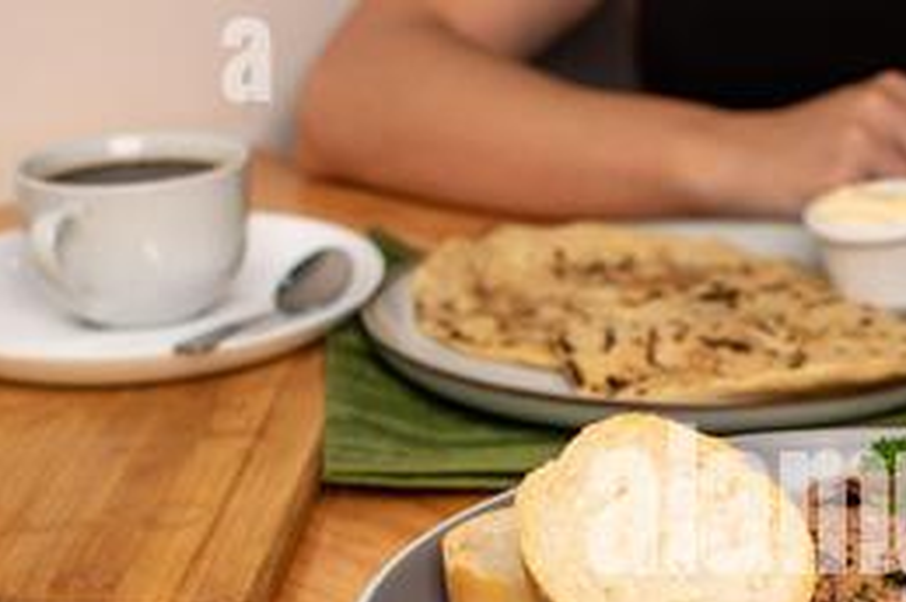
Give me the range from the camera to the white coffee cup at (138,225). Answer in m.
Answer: 1.11
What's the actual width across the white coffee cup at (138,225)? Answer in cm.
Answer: 8
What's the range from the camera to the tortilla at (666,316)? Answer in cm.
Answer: 111
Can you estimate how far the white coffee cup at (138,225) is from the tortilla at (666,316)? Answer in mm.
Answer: 187
